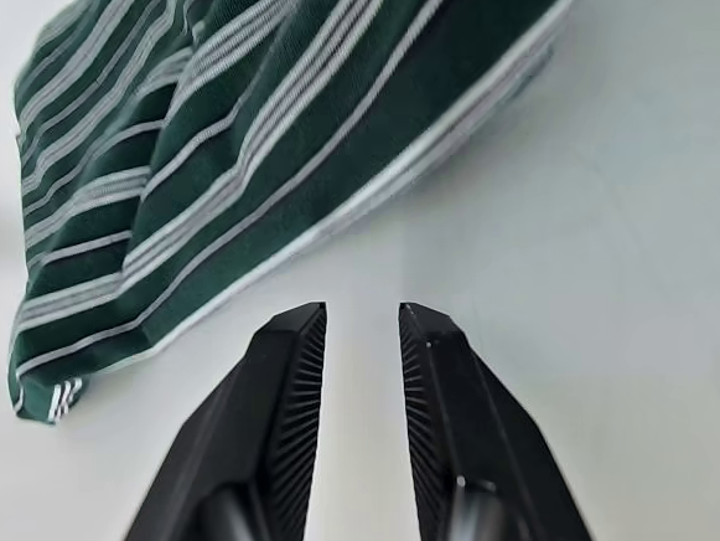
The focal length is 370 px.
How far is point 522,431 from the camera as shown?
0.185 ft

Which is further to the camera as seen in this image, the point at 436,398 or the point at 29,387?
the point at 29,387

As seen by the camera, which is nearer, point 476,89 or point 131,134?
point 476,89

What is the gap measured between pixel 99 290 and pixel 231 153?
0.314ft

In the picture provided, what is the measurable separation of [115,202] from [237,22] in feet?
0.311

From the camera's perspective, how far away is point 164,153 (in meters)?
0.149

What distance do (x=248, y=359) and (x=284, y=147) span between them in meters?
0.074

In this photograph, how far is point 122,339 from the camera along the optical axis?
179mm

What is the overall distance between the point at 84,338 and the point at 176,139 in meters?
0.105

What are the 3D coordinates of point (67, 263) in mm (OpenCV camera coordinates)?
(-132, -3, 175)

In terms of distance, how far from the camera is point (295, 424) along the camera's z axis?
6.2 centimetres

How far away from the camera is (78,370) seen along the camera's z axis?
7.19 inches

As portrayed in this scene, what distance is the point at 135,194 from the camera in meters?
0.172

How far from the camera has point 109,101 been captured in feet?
0.674

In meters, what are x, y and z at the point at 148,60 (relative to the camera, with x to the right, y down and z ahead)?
(-0.098, -0.097, 0.185)

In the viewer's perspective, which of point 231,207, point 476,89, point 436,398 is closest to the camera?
point 436,398

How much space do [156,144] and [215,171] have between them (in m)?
0.048

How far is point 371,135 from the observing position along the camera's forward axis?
10.6cm

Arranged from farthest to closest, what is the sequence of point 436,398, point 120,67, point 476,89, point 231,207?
point 120,67, point 231,207, point 476,89, point 436,398

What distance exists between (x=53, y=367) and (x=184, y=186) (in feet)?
0.379

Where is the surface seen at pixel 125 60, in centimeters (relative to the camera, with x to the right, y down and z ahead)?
(-11.8, -10.6, 20.1)

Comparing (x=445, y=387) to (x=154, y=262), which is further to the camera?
(x=154, y=262)

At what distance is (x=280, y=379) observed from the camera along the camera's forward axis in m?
0.062
